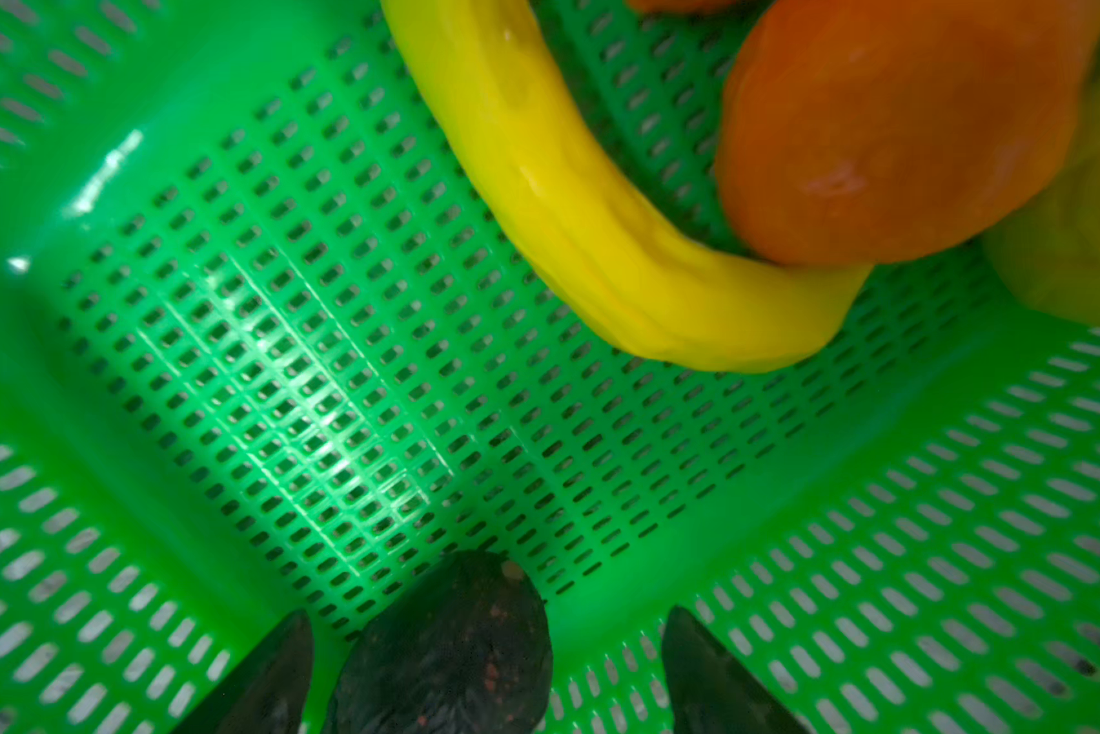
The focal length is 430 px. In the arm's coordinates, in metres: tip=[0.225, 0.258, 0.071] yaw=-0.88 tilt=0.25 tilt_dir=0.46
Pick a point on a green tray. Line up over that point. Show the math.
Green tray: pixel (281, 335)
Going straight down, the gripper lands at: (475, 505)
Error right in the image ~ -0.057 m
Error up in the image ~ 0.054 m
Image right, in the arm's axes = (cos(yaw), sin(yaw)) = (cos(-0.88), sin(-0.88)) = (0.637, -0.771)
Image up, in the arm's axes = (-sin(yaw), cos(yaw)) = (0.771, 0.637)
Move = error right * image right + error up * image up = -0.057 * (0.637, -0.771) + 0.054 * (0.771, 0.637) = (0.005, 0.078) m
New position = tip + move = (0.225, 0.258) + (0.005, 0.078) = (0.230, 0.336) m
Distance to move = sqrt(0.005**2 + 0.078**2) = 0.078 m
Lined up already (within 0.02 m)? 0.078 >= 0.02, so no
